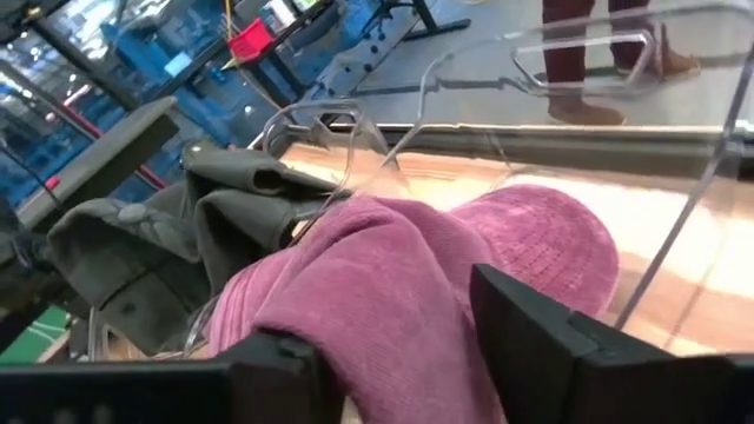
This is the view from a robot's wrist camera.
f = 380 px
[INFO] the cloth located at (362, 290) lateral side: Left
